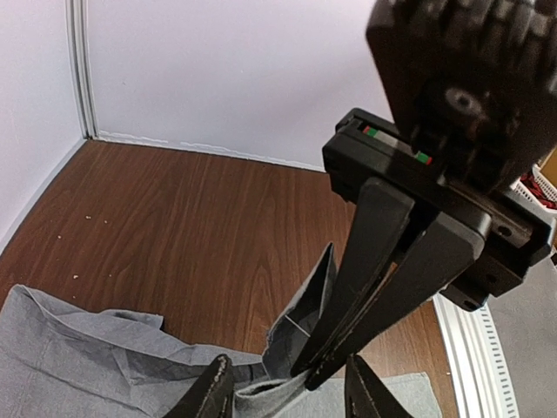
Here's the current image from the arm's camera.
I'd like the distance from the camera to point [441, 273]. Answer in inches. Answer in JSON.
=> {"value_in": 3.3}
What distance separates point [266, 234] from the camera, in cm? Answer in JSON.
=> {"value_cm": 45.4}
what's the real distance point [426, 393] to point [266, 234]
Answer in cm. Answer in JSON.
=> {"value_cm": 33.0}
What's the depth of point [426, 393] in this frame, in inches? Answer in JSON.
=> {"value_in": 12.0}
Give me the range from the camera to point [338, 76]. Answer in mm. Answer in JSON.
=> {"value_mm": 516}
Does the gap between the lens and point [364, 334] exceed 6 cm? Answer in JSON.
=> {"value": true}
